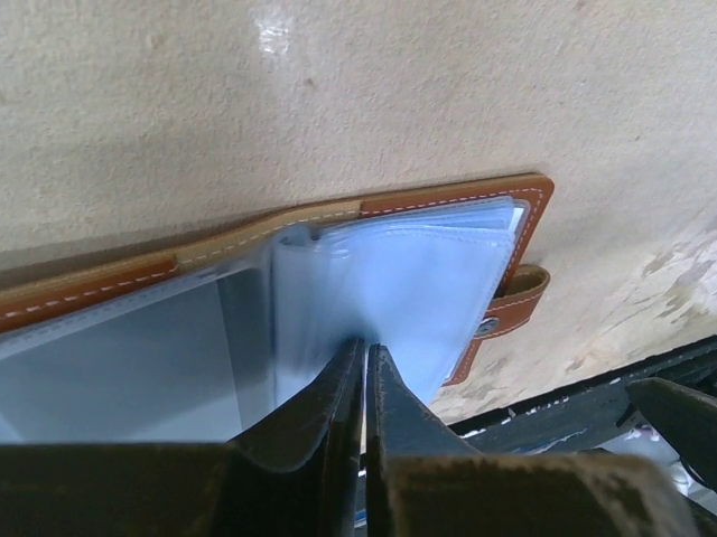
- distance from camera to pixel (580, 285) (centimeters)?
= 19.4
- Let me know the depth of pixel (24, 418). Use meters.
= 0.115
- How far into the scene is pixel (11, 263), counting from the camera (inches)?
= 3.8
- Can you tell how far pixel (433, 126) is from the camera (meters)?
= 0.109
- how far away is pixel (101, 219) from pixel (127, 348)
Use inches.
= 1.3
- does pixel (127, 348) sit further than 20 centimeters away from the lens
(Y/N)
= N.
